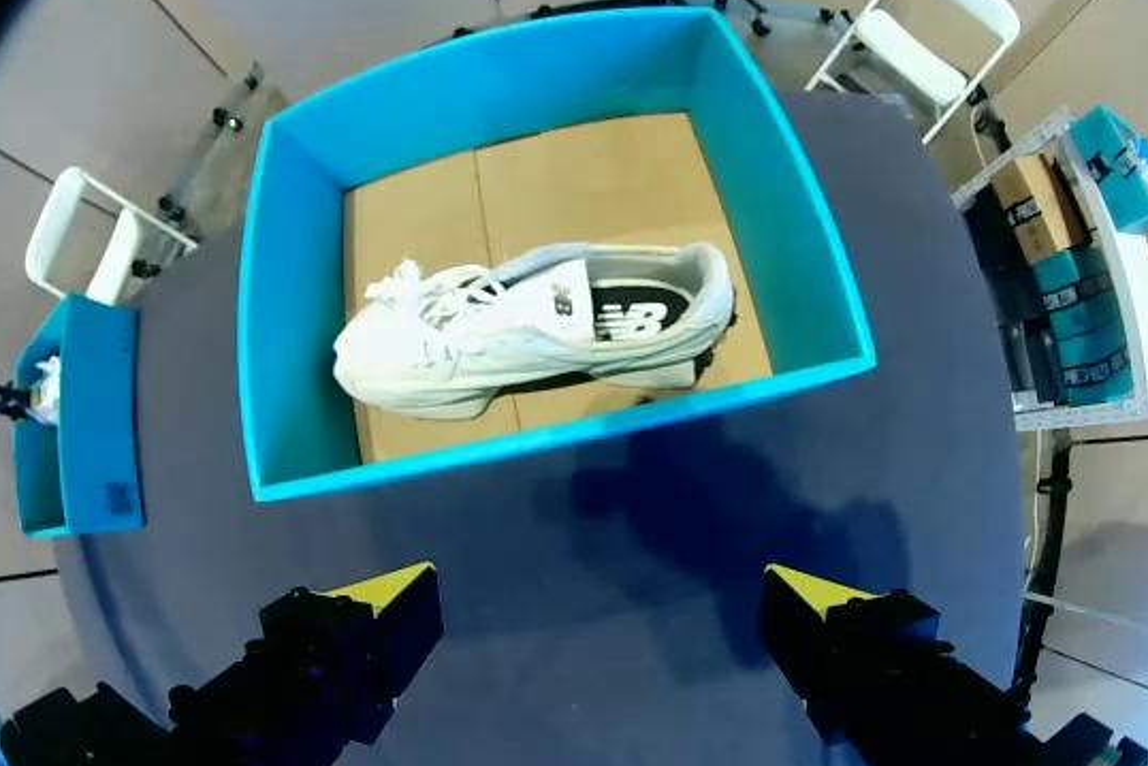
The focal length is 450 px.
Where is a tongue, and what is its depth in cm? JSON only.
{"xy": [551, 301], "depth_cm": 25.3}
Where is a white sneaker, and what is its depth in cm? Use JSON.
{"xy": [626, 316], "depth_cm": 31.1}
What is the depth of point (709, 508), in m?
0.346
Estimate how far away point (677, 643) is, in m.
0.336
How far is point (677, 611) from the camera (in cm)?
33.9
